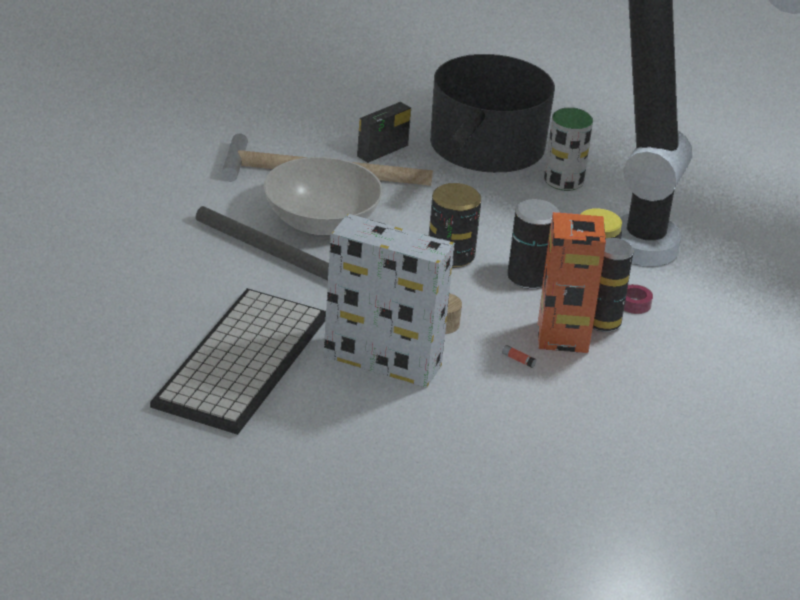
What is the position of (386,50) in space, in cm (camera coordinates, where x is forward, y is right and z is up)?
(346.9, -2.4, 45.1)

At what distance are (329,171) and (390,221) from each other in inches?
5.10

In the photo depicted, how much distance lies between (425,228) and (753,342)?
1.772 feet

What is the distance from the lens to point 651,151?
9.321 feet

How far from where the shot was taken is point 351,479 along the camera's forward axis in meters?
2.476

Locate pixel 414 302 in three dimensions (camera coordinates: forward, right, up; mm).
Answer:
(2579, 19, -3)

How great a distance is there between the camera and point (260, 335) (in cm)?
269.5

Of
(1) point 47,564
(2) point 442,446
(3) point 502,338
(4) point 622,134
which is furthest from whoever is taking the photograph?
(4) point 622,134

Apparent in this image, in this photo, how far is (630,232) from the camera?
2946mm

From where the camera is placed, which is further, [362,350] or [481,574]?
[362,350]

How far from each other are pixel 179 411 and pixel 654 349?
0.696 m

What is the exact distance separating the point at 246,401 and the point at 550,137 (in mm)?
785

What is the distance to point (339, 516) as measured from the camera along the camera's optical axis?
7.923ft

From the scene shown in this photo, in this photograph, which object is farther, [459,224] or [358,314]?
[459,224]

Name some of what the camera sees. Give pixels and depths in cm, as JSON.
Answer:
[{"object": "battery", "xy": [519, 356], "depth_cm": 270.4}]

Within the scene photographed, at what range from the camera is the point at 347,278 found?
8.533 ft

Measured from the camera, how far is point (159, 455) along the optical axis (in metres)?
2.488

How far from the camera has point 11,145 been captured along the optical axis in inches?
122.11
